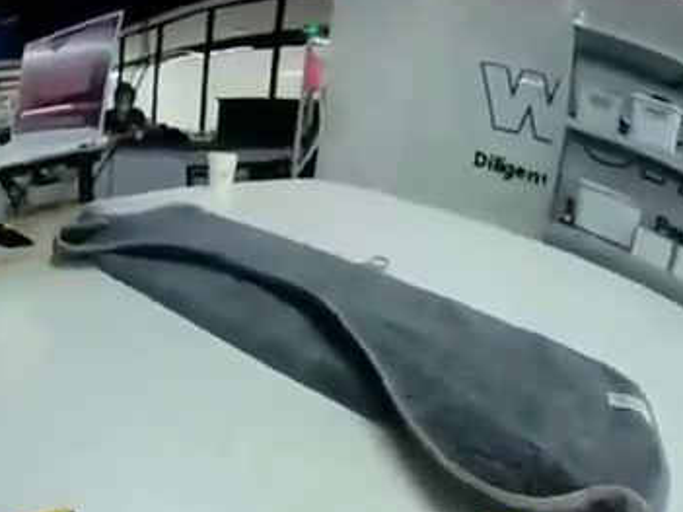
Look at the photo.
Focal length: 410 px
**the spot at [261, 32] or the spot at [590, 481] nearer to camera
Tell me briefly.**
I'd say the spot at [590, 481].

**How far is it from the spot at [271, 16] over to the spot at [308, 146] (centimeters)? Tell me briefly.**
Around 193.1 centimeters.

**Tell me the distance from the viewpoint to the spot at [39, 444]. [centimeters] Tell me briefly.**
It's 15.8 centimeters away.

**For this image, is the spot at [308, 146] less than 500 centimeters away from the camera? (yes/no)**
yes

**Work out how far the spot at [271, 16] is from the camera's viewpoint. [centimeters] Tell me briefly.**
The depth is 373.9 centimeters.

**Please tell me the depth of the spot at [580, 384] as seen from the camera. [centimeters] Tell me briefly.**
Its depth is about 30.7 centimeters.

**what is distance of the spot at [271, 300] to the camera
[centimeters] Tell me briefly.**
It's 35.5 centimeters away.

